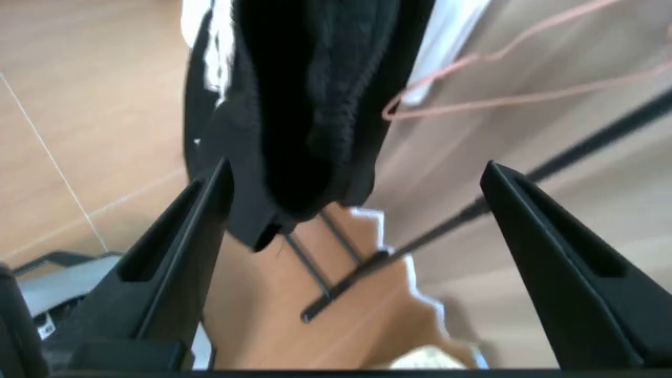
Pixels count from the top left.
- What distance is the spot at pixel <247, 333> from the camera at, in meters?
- 1.07 meters
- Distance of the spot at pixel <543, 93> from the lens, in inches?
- 24 inches
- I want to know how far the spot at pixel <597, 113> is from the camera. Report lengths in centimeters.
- 53 centimeters
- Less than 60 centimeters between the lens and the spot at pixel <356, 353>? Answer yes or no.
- no
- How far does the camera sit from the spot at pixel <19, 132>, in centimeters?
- 107 centimeters
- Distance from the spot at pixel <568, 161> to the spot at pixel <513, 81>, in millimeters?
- 357 millimeters
